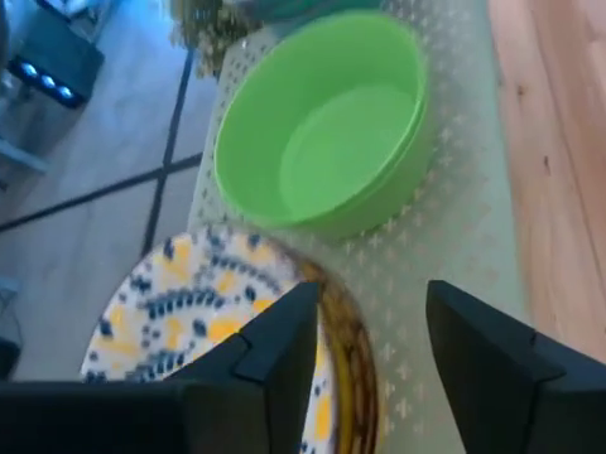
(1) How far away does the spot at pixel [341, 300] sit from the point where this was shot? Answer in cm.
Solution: 13.5 cm
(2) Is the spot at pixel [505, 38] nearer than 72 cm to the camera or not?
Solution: yes
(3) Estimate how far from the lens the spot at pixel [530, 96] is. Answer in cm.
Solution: 33.7 cm
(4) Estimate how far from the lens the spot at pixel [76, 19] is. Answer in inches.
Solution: 139.5 in
